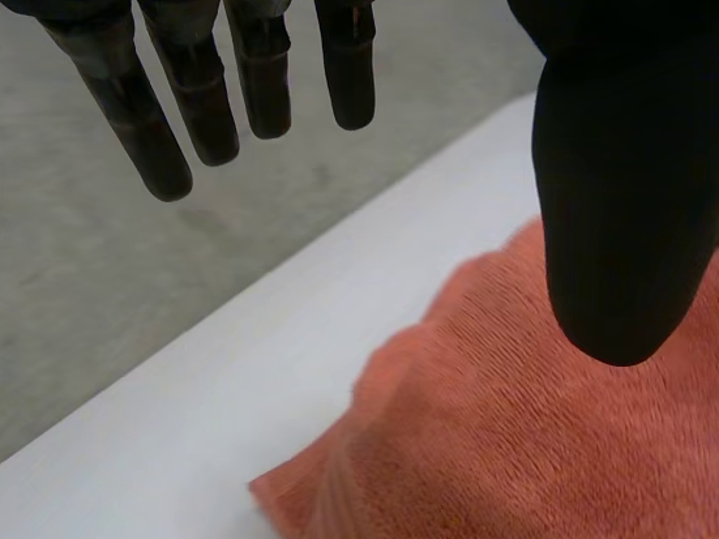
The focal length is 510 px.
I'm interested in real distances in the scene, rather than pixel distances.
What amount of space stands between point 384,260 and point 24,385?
395mm

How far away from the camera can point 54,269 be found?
53.4cm

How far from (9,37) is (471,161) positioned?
21.37 inches

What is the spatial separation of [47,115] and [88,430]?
32.2 centimetres

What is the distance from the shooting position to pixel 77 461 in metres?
0.430

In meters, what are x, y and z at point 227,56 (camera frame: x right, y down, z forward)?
(-0.162, -0.261, 0.629)

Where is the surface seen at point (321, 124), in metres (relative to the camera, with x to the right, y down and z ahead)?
(-0.052, -0.200, 0.710)

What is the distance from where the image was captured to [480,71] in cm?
88.4

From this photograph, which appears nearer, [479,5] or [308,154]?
[308,154]

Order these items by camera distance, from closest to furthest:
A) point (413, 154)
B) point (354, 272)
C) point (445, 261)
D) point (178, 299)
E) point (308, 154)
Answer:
point (445, 261), point (354, 272), point (178, 299), point (308, 154), point (413, 154)

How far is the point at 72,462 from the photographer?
43.2cm

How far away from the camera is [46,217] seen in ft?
1.731

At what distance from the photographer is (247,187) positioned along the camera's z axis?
2.144 feet

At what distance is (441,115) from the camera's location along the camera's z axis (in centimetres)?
83.8

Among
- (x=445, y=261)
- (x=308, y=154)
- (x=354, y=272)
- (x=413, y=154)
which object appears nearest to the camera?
(x=445, y=261)

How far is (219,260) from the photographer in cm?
63.8

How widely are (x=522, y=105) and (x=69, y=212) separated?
70.4 cm

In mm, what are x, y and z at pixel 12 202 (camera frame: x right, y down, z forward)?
(-350, -67, 510)

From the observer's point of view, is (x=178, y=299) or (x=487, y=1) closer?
(x=178, y=299)

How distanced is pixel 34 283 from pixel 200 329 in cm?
17.6

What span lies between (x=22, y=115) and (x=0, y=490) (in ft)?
1.182

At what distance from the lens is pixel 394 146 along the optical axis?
2.580ft
